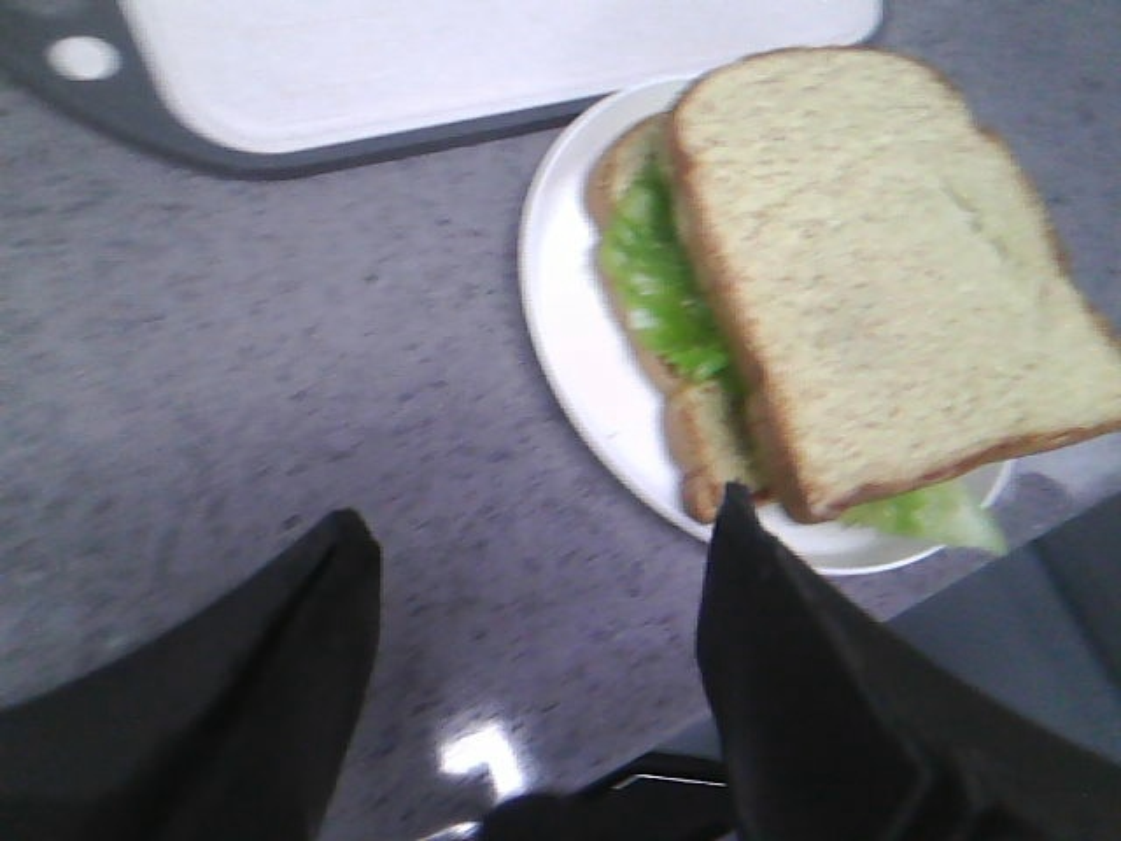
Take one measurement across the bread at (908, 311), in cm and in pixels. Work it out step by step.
True size ≈ 13.8 cm
Endpoints: (819, 49), (963, 472)
Apparent size = √((963 - 819)² + (472 - 49)²) = 447 px
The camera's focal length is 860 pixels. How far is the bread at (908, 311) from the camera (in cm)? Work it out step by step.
Distance = focal length · true size / apparent size = 860 · 13.8 / 447 = 26.6 cm
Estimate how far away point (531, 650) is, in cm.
24.5
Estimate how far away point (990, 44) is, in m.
0.40
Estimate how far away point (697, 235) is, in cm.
25.1
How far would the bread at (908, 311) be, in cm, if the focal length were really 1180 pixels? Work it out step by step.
Distance = focal length · true size / apparent size = 1180 · 13.8 / 447 = 36.4 cm
